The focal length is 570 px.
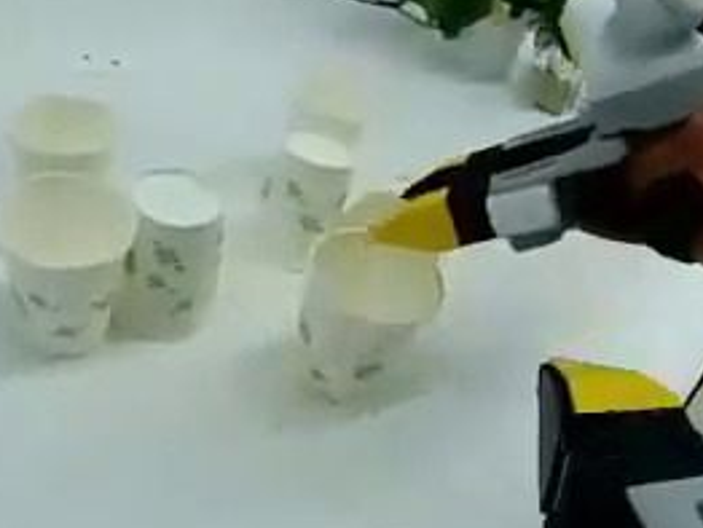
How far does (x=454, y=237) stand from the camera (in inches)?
11.16

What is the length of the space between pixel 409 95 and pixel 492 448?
51.2cm

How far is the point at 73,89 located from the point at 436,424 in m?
0.446

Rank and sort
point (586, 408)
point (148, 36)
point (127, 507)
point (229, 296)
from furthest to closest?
point (148, 36) > point (229, 296) > point (127, 507) > point (586, 408)

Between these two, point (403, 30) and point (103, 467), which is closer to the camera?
point (103, 467)

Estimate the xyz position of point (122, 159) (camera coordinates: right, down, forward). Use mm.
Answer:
(-191, -83, 440)

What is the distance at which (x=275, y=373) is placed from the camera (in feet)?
1.100

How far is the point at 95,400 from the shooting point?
10.97 inches

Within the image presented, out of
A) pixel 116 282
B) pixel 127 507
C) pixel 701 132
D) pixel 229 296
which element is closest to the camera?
pixel 701 132

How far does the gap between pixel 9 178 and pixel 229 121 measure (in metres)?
0.232

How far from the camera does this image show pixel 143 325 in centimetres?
32.0

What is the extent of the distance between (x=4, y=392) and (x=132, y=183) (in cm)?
21.5

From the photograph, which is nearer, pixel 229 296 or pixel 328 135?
pixel 229 296

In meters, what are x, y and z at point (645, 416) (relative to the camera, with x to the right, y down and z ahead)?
(0.055, 0.032, 0.094)

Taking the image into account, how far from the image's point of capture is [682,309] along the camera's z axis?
0.511 meters

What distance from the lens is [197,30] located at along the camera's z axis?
700 millimetres

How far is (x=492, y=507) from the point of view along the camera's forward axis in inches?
12.00

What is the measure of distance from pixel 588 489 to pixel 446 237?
0.213 meters

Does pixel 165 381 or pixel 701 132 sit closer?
pixel 701 132

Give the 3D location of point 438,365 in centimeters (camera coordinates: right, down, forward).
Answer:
(5.9, 7.0, 37.9)

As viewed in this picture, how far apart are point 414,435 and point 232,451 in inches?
4.21

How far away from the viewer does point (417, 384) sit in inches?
14.23

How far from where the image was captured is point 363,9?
0.995 metres
